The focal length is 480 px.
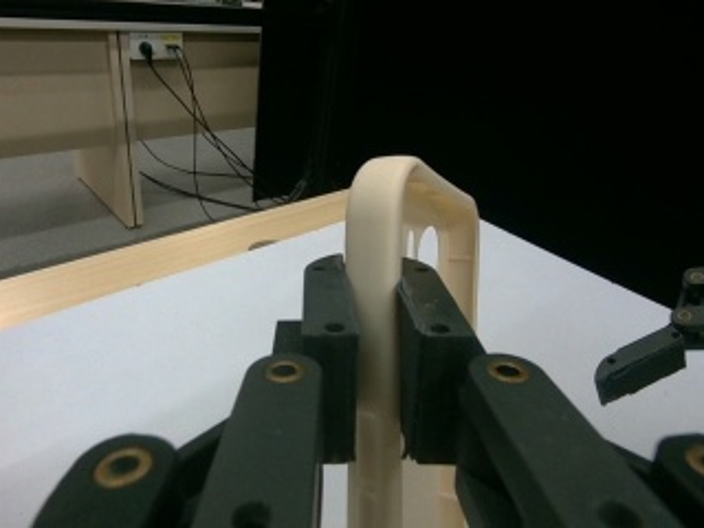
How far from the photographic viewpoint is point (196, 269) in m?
0.426

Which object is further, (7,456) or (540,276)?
(540,276)

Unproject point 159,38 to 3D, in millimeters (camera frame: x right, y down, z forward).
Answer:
(-586, -688, 1418)

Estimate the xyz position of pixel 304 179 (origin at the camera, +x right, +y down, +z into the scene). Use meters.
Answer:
(-0.156, -0.277, 1.553)

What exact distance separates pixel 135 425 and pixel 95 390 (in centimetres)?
4.1

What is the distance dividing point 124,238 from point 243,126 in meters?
0.596

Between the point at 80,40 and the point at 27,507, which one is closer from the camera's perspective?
the point at 27,507

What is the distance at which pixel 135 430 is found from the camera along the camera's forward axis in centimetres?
27.7

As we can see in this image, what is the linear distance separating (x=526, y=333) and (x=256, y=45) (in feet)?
5.077

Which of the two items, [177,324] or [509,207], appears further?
[509,207]

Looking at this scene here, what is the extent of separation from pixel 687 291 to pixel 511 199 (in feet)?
3.306

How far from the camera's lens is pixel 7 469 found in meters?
0.244

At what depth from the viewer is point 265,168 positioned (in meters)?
1.570

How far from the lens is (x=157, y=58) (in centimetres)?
144.2

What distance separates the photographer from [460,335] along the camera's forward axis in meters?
0.077

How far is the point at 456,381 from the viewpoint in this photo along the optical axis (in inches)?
3.09

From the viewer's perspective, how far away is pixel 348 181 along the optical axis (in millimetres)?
1524
